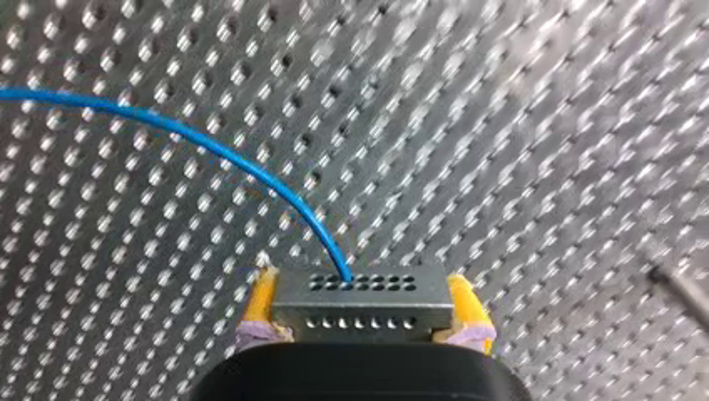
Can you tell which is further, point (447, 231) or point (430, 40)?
point (447, 231)

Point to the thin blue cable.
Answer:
[169, 124]

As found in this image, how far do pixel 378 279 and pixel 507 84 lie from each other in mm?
151

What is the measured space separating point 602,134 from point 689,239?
82mm

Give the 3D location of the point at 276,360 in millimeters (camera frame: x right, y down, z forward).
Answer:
(-14, 25, 86)

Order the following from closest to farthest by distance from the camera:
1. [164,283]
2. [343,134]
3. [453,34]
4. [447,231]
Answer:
[453,34], [343,134], [447,231], [164,283]

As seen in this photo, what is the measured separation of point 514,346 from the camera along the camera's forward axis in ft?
1.016

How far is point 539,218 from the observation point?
0.893 ft

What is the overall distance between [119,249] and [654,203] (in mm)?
295

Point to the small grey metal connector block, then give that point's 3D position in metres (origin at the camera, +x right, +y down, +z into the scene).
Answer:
(360, 303), at (0.001, 0.021, 0.121)

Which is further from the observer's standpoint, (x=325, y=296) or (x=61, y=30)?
(x=61, y=30)

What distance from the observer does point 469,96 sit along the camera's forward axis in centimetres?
24.5

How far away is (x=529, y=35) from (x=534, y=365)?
0.644ft

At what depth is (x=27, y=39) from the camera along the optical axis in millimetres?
241

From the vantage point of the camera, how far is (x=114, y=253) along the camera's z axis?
0.291m

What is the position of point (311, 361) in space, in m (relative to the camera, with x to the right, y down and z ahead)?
(-0.008, 0.025, 0.085)

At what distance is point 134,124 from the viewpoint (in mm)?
257

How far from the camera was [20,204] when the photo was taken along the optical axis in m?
0.280

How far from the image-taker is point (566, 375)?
31.7 cm
